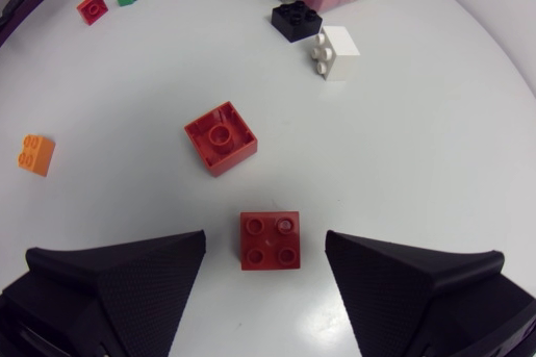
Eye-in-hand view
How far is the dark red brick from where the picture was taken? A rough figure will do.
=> 121 millimeters, roughly.
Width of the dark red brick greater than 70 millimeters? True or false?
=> False
